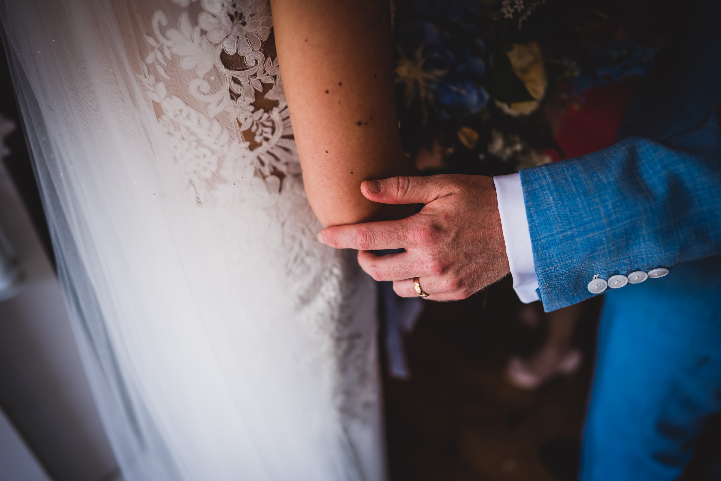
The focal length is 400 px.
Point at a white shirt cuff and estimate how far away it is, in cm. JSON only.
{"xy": [516, 236], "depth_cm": 36.7}
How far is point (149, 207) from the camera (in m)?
0.38
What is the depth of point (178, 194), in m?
0.38
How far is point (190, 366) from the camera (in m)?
0.45
